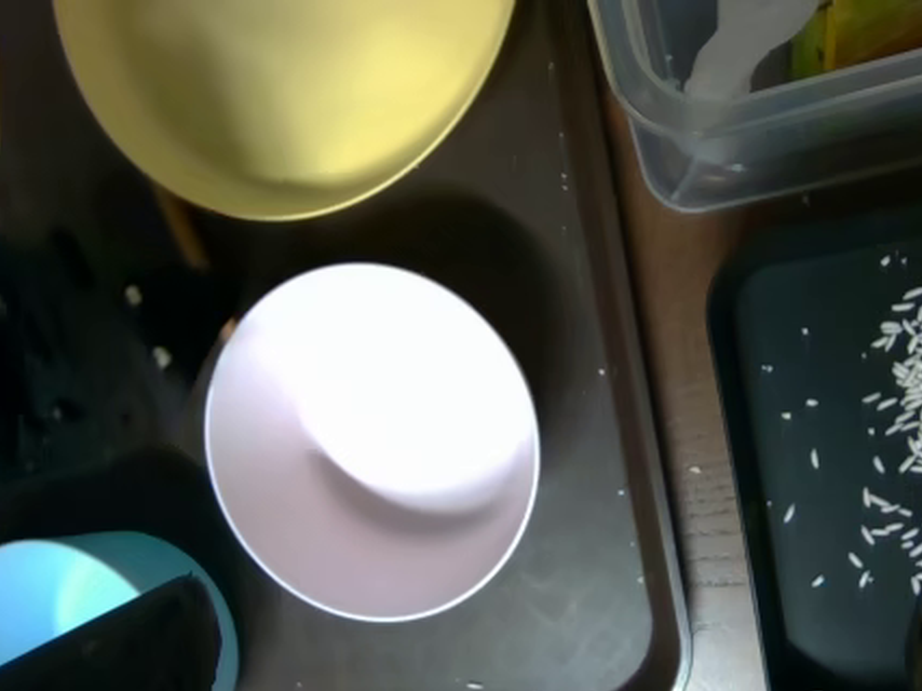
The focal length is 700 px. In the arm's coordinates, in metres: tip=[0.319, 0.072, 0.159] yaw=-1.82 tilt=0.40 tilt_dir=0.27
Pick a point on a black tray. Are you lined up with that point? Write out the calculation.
Black tray: at (806, 279)
Where the gripper would land: (646, 444)
Gap right in the image ≈ 0.053 m
Gap up in the image ≈ 0.060 m
Image right, in the arm's axes = (cos(yaw), sin(yaw)) = (cos(-1.82), sin(-1.82)) = (-0.247, -0.969)
Image up, in the arm's axes = (-sin(yaw), cos(yaw)) = (0.969, -0.247)
Move = gap right · image right + gap up · image up = 0.053 · (-0.247, -0.969) + 0.060 · (0.969, -0.247) = (0.045, -0.066) m
Goal = tip + move = (0.319, 0.072) + (0.045, -0.066) = (0.364, 0.006) m
Distance to move = √(0.045² + (-0.066)²) = 0.080 m
Lined up (within 0.02 m)? 0.080 ≥ 0.02, so no
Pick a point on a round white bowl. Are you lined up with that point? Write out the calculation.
Round white bowl: at (374, 432)
Where the gripper would land: (646, 444)
Gap right in the image ≈ -0.107 m
Gap up in the image ≈ 0.000 m
Image right, in the arm's axes = (cos(yaw), sin(yaw)) = (cos(-1.82), sin(-1.82)) = (-0.247, -0.969)
Image up, in the arm's axes = (-sin(yaw), cos(yaw)) = (0.969, -0.247)
Move = gap right · image right + gap up · image up = -0.107 · (-0.247, -0.969) + 0.000 · (0.969, -0.247) = (0.026, 0.104) m
Goal = tip + move = (0.319, 0.072) + (0.026, 0.104) = (0.345, 0.176) m
Distance to move = √(0.026² + 0.104²) = 0.107 m
Lined up (within 0.02 m)? 0.107 ≥ 0.02, so no
